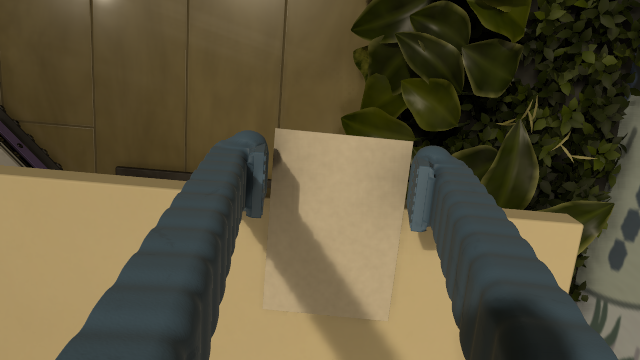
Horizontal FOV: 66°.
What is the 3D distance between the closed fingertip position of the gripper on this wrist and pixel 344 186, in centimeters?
2.5

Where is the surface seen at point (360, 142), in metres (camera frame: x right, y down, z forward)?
(0.026, -0.024, 0.319)

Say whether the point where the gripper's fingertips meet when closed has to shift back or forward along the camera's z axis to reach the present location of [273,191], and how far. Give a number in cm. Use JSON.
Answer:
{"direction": "forward", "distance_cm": 2.6}

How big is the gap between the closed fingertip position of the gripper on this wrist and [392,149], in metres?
0.044

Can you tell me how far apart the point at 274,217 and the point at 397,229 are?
0.084 meters

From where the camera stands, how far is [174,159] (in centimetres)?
110.0

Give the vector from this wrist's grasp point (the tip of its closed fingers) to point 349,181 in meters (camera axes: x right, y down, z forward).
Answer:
(0.008, 0.002, 0.023)

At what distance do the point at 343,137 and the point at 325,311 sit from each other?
125 millimetres

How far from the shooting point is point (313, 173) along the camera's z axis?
32.5cm

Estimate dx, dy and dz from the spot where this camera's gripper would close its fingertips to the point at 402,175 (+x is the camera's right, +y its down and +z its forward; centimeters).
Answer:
(4.3, -0.2, 2.1)

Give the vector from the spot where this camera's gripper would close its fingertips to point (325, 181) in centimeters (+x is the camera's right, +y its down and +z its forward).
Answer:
(-0.8, 0.2, 2.3)

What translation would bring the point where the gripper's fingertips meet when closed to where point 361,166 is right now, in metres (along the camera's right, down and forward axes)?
(0.016, -0.008, 0.020)

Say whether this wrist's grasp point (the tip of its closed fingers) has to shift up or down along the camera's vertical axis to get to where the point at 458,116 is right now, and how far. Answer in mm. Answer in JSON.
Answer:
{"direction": "up", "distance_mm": 105}

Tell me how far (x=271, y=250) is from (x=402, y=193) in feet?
0.320

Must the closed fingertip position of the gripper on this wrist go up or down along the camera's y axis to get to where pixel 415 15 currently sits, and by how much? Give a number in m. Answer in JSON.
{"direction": "up", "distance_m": 0.271}

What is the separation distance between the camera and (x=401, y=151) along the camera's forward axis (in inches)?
12.59

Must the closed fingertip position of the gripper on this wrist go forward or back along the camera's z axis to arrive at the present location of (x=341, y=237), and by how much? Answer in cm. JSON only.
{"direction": "forward", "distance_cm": 3.3}

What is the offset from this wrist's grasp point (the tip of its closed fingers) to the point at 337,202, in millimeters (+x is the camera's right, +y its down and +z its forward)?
(0, 16, 27)

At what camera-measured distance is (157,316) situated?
101mm

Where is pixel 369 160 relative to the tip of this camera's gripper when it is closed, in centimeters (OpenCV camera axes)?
(2.1, -1.2, 1.9)
